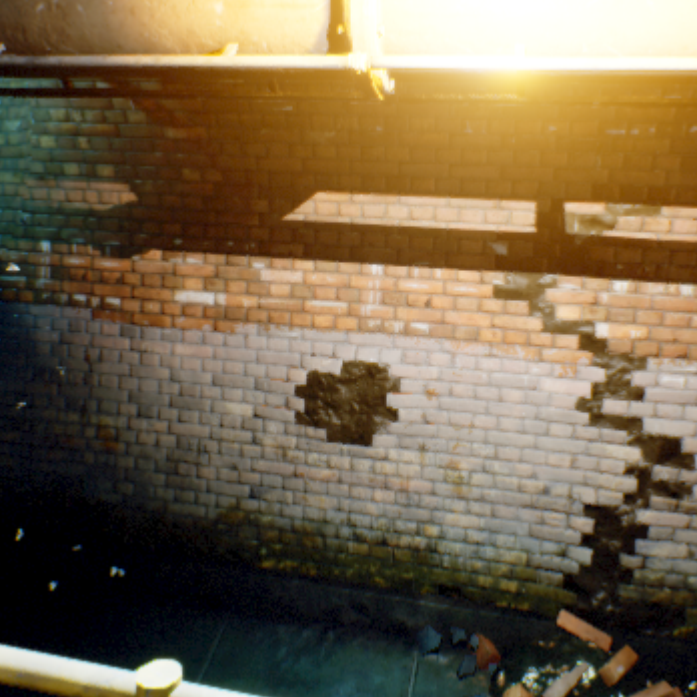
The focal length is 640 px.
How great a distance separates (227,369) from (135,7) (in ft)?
8.58

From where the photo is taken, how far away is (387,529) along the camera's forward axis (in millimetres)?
4388

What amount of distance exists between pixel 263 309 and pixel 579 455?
2.24 metres

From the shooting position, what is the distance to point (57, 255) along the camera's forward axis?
4.74 metres

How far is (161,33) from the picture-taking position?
2.34 m

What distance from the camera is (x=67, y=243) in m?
4.69

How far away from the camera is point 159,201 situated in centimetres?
440

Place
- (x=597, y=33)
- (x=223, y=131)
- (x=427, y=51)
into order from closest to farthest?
1. (x=597, y=33)
2. (x=427, y=51)
3. (x=223, y=131)

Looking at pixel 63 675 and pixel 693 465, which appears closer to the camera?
pixel 63 675

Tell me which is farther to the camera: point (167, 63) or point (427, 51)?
point (167, 63)

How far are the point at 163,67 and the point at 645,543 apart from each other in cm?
368

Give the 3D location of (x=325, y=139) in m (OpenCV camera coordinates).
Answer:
(-0.14, -1.32, 3.88)

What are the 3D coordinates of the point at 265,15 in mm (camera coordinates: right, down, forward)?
(-296, -1199, 2188)

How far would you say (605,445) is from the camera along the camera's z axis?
3905 mm

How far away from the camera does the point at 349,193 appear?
13.1 feet

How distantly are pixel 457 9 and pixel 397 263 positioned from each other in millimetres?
2135

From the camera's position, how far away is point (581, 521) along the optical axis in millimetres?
4000

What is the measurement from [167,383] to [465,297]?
217 centimetres

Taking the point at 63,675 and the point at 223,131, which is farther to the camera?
the point at 223,131

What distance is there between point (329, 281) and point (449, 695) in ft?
8.36

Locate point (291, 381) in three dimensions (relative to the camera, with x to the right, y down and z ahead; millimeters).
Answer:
(-360, 190, 4388)

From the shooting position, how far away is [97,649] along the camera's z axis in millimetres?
4489

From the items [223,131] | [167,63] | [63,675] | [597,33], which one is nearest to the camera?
[63,675]
